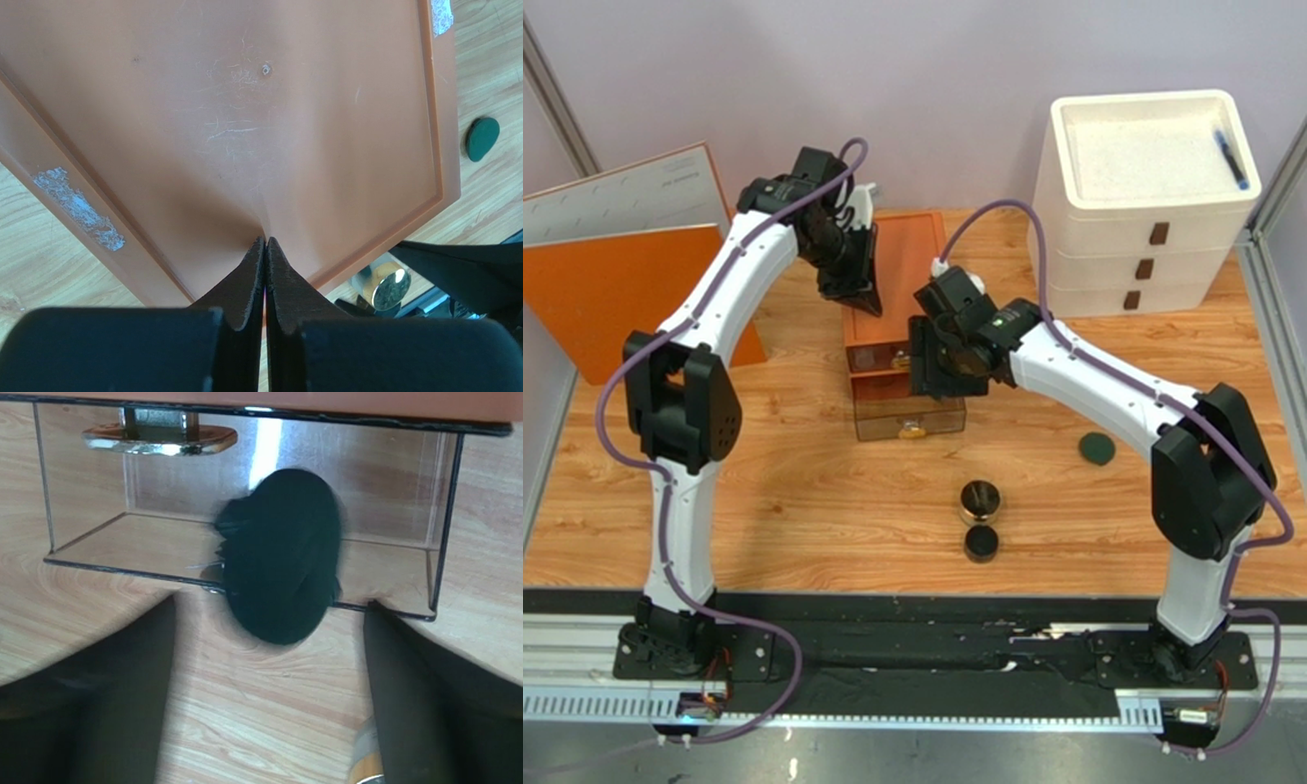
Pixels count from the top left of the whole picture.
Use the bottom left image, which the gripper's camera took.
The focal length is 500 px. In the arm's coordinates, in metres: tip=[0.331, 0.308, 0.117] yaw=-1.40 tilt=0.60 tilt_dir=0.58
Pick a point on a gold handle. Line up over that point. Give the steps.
Gold handle: at (158, 439)
Going straight down, the gripper lands at: (331, 514)
Error right in the picture: about -0.021 m
Error up in the picture: about 0.051 m
Picture right, in the arm's axes = (cos(yaw), sin(yaw)) = (cos(-1.40), sin(-1.40)) = (0.170, -0.985)
Picture up, in the arm's axes = (-sin(yaw), cos(yaw)) = (0.985, 0.170)
Move = error right * picture right + error up * picture up = -0.021 * (0.170, -0.985) + 0.051 * (0.985, 0.170) = (0.047, 0.029) m
New position = tip + move = (0.331, 0.308) + (0.047, 0.029) = (0.378, 0.337) m
Distance to move = sqrt(0.047^2 + 0.029^2) = 0.055 m
Lined up before moving (within 0.02 m)? 0.055 >= 0.02, so no
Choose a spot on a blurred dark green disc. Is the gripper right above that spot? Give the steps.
Blurred dark green disc: at (279, 555)
Going straight down, the gripper lands at: (331, 514)
Error right in the picture: about 0.012 m, ignoring height (the point only appears left of the landing spot because of the viewpoint)
Error up in the picture: about 0.027 m, ignoring height (the point only appears below the landing spot because of the viewpoint)
Picture right, in the arm's axes = (cos(yaw), sin(yaw)) = (cos(-1.40), sin(-1.40)) = (0.170, -0.985)
Picture up, in the arm's axes = (-sin(yaw), cos(yaw)) = (0.985, 0.170)
Move = error right * picture right + error up * picture up = 0.012 * (0.170, -0.985) + 0.027 * (0.985, 0.170) = (0.029, -0.007) m
New position = tip + move = (0.331, 0.308) + (0.029, -0.007) = (0.360, 0.301) m
Distance to move = sqrt(0.029^2 + (-0.007)^2) = 0.030 m
Lined up (within 0.02 m)? 0.030 >= 0.02, so no
